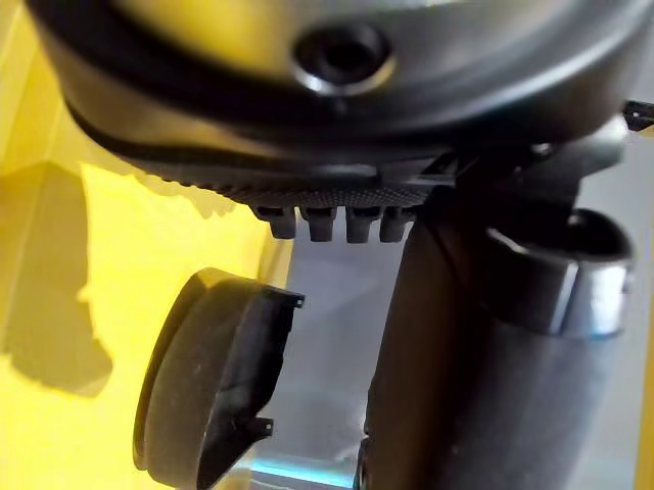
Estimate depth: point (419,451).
approx. 6.0cm

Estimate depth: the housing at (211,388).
approx. 16.5cm

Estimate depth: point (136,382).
approx. 16.2cm

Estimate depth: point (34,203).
approx. 9.4cm

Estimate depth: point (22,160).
approx. 8.9cm

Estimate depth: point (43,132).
approx. 9.2cm

